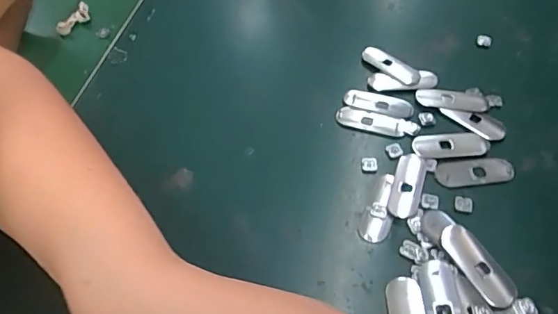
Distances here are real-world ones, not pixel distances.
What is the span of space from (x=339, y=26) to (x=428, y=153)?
149 mm

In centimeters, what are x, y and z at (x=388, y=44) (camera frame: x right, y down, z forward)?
(8.8, -9.0, 39.7)

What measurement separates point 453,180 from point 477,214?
0.03 meters

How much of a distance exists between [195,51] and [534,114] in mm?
263

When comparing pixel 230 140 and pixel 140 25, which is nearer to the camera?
pixel 230 140

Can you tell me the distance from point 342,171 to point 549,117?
0.15 meters

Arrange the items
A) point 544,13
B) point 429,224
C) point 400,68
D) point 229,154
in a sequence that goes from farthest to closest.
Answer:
point 544,13 > point 400,68 > point 229,154 > point 429,224

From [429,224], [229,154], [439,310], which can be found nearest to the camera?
[439,310]

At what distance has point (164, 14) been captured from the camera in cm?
43.4

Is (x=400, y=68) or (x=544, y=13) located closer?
(x=400, y=68)

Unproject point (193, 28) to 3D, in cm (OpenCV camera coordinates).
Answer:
(-7.4, -11.2, 42.7)

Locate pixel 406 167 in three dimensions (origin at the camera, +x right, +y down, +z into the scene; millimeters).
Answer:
(83, 7, 321)

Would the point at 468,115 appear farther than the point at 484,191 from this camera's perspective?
Yes

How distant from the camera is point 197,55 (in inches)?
16.02

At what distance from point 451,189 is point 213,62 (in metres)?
0.21

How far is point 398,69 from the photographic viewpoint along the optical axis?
37.4 centimetres

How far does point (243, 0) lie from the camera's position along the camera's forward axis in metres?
0.45

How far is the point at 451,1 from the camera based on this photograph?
1.411ft

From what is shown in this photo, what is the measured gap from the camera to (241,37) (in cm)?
42.3

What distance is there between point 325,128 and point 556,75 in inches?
7.01

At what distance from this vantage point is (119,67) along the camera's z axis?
394 millimetres

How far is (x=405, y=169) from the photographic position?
1.053 feet

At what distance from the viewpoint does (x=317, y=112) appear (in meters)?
0.36
